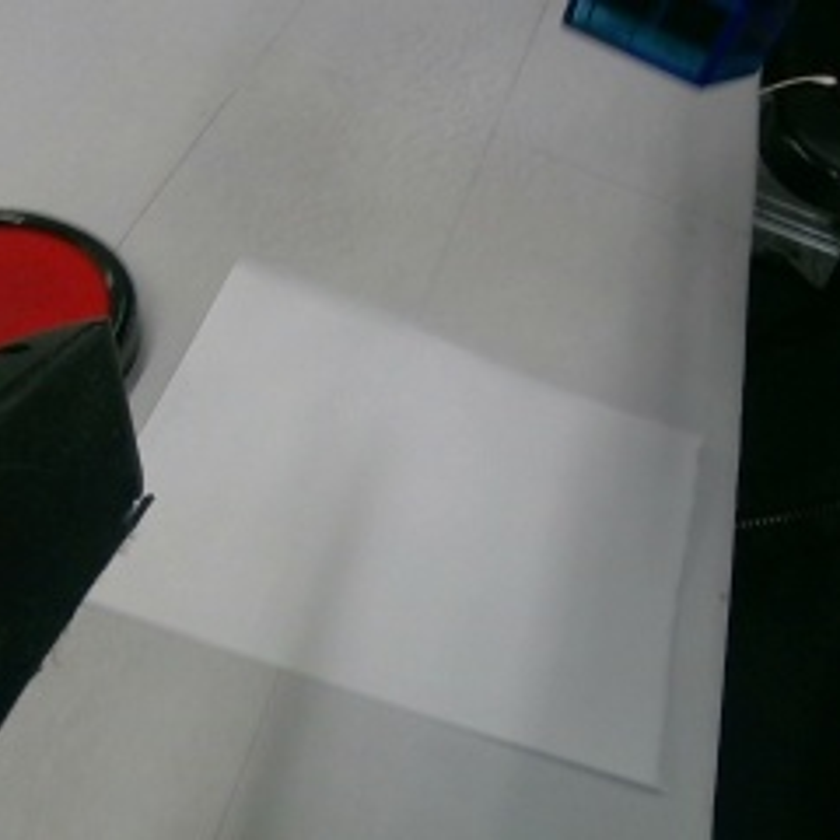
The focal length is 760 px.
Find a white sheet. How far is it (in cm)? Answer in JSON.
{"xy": [414, 526], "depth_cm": 20.1}
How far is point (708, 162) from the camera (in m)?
0.31
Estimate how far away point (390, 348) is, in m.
0.23
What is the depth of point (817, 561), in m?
0.24
